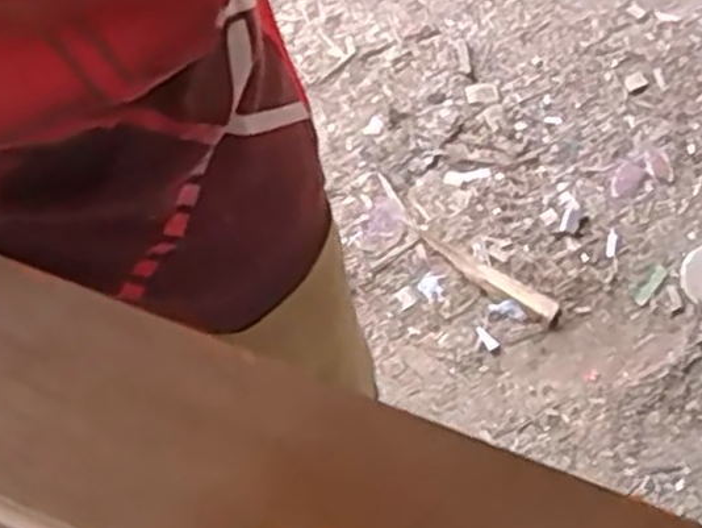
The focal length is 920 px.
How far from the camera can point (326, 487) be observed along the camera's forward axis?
0.274 m

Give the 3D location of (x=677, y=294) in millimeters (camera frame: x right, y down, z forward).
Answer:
(433, 39, 1174)

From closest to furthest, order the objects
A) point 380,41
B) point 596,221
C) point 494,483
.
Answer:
point 494,483, point 596,221, point 380,41

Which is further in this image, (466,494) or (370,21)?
(370,21)

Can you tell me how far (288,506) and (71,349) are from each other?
89 millimetres

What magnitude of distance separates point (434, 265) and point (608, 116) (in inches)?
12.94

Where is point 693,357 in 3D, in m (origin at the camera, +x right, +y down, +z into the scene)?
(0.447, 0.121, 1.151)

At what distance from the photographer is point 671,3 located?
135.5 cm

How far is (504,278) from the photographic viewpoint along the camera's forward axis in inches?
48.07

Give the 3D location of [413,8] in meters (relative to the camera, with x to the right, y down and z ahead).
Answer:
(0.096, -0.385, 1.406)

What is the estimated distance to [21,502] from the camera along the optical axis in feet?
0.934

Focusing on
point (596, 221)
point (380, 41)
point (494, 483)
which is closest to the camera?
point (494, 483)

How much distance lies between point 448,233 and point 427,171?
10.0 cm

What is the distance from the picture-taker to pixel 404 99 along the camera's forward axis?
4.387ft

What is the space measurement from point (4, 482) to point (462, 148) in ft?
3.495

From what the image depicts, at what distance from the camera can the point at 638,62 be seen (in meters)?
1.303

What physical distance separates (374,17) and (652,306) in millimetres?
596

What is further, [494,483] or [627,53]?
[627,53]

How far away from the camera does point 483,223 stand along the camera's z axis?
4.114ft

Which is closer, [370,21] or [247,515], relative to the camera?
[247,515]

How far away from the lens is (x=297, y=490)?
0.902 feet

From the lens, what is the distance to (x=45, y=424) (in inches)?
11.60

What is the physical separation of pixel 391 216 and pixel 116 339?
99.6 centimetres
